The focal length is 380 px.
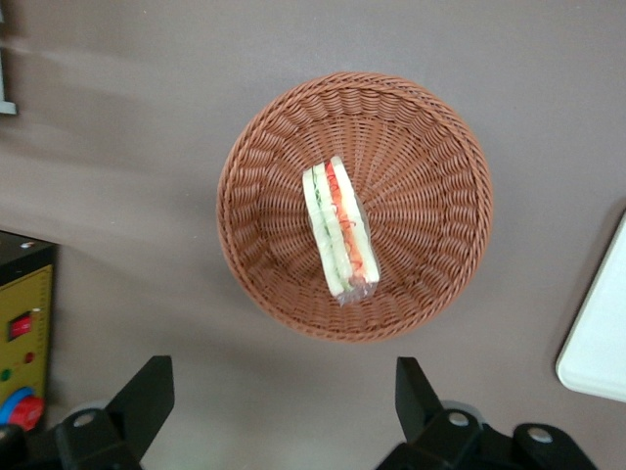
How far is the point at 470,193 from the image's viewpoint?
402 millimetres

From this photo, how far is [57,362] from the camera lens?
524 millimetres

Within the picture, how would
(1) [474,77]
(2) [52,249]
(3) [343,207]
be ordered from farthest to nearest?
1. (2) [52,249]
2. (1) [474,77]
3. (3) [343,207]

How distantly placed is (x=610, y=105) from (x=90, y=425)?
54.1 cm

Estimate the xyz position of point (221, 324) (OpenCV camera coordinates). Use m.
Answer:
(-0.125, 0.112, 0.504)

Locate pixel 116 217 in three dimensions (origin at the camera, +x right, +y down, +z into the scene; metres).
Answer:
(-0.247, -0.028, 0.470)

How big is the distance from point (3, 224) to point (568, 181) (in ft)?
2.27

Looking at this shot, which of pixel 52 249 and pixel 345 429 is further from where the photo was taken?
pixel 345 429

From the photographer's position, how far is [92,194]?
46.3cm

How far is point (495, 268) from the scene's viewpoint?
0.47 m

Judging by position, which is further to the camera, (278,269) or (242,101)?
(278,269)

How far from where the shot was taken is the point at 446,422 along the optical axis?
0.10 metres

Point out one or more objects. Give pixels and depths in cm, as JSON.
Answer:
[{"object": "round reddish-brown wicker basket", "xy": [435, 175], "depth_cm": 43.2}, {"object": "pale triangular wedge sandwich", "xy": [340, 228], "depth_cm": 37.0}]

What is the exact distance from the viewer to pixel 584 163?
437 millimetres

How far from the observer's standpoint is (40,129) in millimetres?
444

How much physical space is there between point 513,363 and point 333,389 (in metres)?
0.24

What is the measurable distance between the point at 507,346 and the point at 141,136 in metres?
0.53

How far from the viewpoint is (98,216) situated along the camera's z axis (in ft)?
1.54
